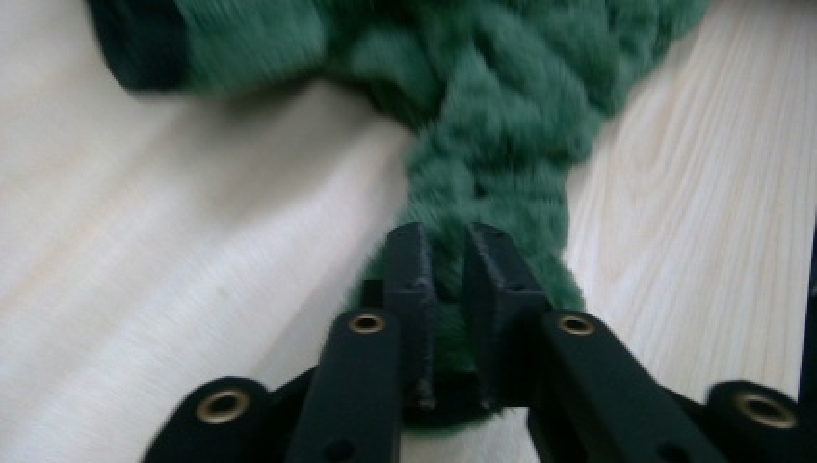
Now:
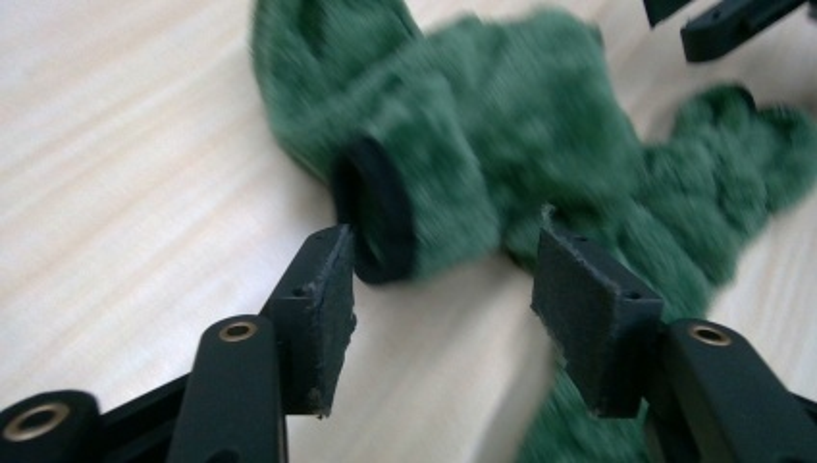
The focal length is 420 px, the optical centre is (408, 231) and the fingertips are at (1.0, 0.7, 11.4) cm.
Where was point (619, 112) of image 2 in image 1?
out of view
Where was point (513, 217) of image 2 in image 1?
[353, 29]
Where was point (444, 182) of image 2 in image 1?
out of view
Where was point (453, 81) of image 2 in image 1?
out of view
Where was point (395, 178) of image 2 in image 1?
out of view
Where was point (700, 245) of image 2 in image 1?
[581, 57]
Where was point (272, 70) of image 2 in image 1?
out of view
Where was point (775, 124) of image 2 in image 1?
out of view
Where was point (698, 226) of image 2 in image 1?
[579, 35]
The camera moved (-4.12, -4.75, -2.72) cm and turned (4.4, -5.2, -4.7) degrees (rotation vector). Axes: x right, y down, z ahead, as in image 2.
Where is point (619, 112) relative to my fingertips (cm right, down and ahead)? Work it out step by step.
Match in image 1: out of view, so can't triangulate
Depth by eye: about 15.5 cm
Right of the camera = (x - centre x) * depth / focal length = (619 - 408) * 15.5 / 420 = 7.8 cm
Down from the camera = (y - centre y) * depth / focal length = (112 - 231) * 15.5 / 420 = -4.4 cm
Offset = (right, down, depth) - fingertips = (7.8, -4.4, 15.5) - (1.0, 0.7, 11.4) = (6.8, -5.1, 4.1) cm
Would the fingertips close on that exact spot? no
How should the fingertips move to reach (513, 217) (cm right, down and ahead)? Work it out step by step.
Match in image 1: (353, 29)
Lens distortion: small
Corrected for the turn = (353, 29) rotated by (-4.4, 5.2, 4.7) degrees = (407, 66)
Shift in y = 66 - 217 = -151 px
Pixels from centre = 66 - 231 = -165 px
Depth = (focal length * move down - pixels from centre * move ahead) / shift = (420 * (-4.75) - (-165) * (-2.72)) / (-151) = (-1995 - 448.8) / (-151) = -2443.8 / (-151) = 16.2 cm
Right of the camera = (x - centre x) * depth / focal length = (513 - 408) * 16.2 / 420 = 4.0 cm
Down from the camera = (y - centre y) * depth / focal length = (217 - 231) * 16.2 / 420 = -0.5 cm
Offset = (right, down, depth) - fingertips = (4.0, -0.5, 16.2) - (1.0, 0.7, 11.4) = (3.0, -1.2, 4.8) cm
Would the fingertips close on that exact spot? no
